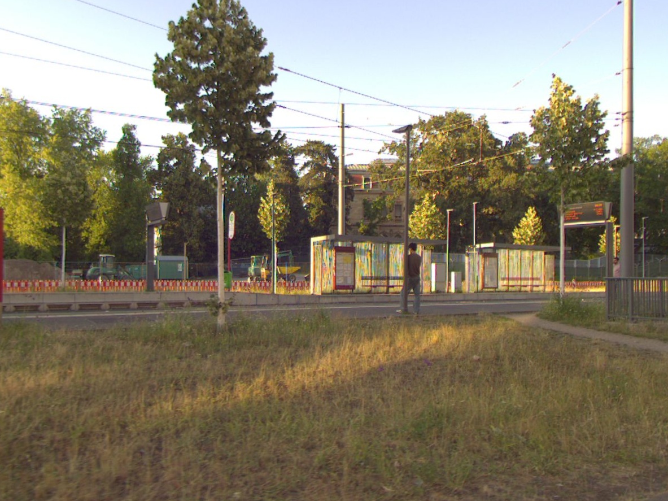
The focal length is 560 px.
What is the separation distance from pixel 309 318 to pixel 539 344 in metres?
4.18

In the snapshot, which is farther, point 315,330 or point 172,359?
point 315,330

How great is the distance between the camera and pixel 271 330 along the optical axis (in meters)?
9.42

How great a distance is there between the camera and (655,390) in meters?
7.03

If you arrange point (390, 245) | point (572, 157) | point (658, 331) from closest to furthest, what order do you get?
point (658, 331)
point (572, 157)
point (390, 245)

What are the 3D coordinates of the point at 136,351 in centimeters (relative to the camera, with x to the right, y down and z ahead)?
(-278, 137, 754)

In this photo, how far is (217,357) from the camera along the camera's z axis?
7.57m

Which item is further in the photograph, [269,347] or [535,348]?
[535,348]

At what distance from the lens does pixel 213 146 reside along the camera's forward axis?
9.60m

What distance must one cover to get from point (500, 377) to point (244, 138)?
17.4ft

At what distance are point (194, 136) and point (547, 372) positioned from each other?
6.60m

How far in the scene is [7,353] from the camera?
6.92 meters

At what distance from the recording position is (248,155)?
981 centimetres

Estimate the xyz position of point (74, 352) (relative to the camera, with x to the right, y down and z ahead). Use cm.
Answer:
(-355, 133, 722)

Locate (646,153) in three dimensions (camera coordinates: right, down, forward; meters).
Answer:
(42.04, -12.54, 81.44)

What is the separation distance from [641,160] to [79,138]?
247 feet

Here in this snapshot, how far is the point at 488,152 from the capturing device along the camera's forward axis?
76510mm

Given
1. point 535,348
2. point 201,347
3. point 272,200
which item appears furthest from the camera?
point 272,200

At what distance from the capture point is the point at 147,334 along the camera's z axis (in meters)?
8.51

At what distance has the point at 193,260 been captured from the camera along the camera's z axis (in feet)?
219

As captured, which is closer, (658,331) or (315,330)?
(315,330)

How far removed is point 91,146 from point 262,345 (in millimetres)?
66506

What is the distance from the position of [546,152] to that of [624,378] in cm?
908
